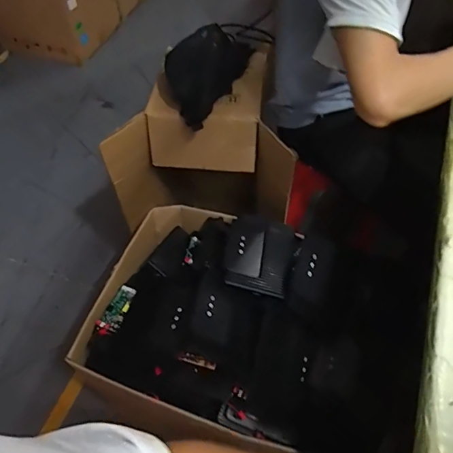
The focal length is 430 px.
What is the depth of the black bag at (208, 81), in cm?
99.8
